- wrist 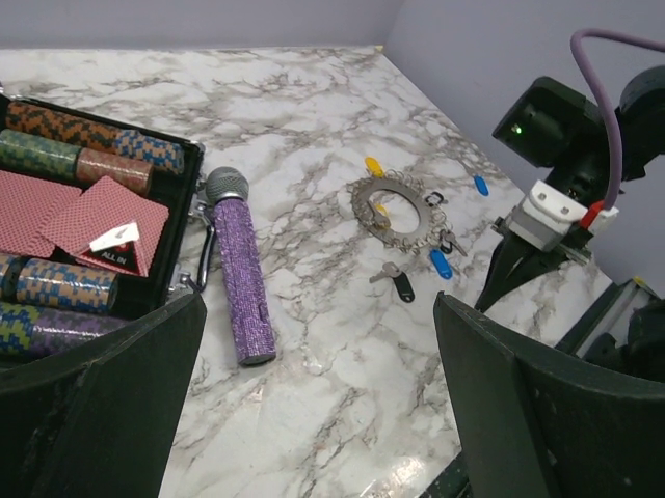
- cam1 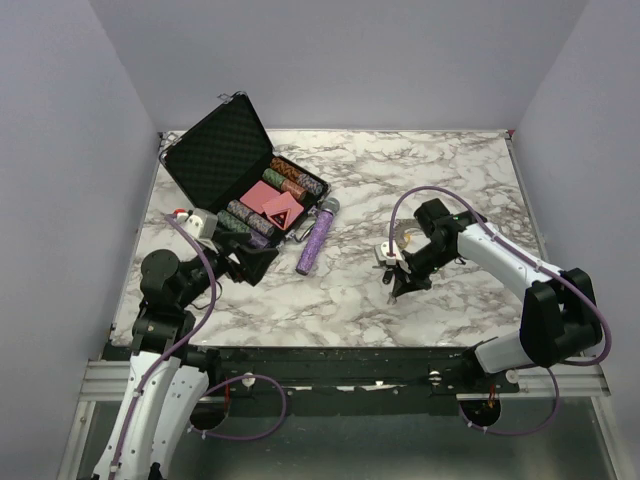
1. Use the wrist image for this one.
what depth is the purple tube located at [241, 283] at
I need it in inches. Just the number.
16.0
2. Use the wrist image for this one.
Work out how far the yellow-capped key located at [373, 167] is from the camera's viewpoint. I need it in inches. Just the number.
26.0
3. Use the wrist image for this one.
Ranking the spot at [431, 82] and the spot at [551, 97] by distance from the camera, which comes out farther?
spot at [431, 82]
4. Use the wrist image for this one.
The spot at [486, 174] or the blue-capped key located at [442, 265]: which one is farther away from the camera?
spot at [486, 174]
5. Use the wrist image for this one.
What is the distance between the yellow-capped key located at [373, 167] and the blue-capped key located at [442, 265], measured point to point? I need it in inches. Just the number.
7.8
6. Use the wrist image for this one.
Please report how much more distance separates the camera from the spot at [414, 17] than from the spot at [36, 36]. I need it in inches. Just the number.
14.2
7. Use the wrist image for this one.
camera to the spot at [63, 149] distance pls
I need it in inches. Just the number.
16.1
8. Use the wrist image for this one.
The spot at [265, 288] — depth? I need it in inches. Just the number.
17.9
